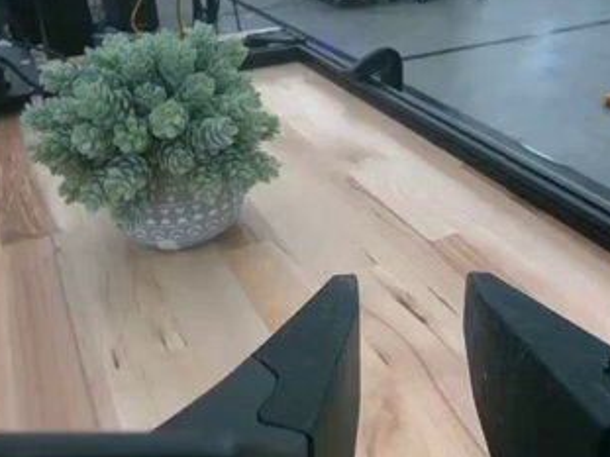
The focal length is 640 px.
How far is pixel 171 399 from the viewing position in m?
0.326

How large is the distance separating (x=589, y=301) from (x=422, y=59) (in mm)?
2813

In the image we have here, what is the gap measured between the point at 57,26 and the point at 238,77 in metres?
0.792

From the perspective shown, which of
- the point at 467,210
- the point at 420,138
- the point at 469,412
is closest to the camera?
the point at 469,412

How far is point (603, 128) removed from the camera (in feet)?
7.498

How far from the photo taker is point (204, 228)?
0.420 metres

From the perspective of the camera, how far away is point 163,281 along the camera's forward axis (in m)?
0.412

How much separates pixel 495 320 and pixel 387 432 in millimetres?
230

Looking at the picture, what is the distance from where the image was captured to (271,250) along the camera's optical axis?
0.436 metres

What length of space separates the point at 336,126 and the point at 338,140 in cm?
3.3

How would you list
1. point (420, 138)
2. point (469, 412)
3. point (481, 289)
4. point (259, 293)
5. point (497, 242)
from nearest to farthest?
point (481, 289) < point (469, 412) < point (259, 293) < point (497, 242) < point (420, 138)

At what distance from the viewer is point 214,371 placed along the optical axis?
13.43 inches

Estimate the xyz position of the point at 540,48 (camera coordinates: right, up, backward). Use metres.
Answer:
(1.205, 0.923, -3.115)

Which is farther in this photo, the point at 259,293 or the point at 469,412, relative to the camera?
the point at 259,293

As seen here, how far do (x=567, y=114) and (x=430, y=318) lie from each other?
230.1 centimetres

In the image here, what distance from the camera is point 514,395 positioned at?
81 mm

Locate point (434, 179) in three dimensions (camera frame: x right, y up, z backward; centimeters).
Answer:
(10.7, 4.1, -51.4)

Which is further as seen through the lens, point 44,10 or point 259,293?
point 44,10

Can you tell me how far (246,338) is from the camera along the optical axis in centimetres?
36.0

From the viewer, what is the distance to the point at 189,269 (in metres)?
0.421

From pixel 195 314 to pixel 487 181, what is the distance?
0.262m

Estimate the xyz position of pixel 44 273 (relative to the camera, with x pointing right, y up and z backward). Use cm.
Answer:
(-16.8, -2.8, -42.5)
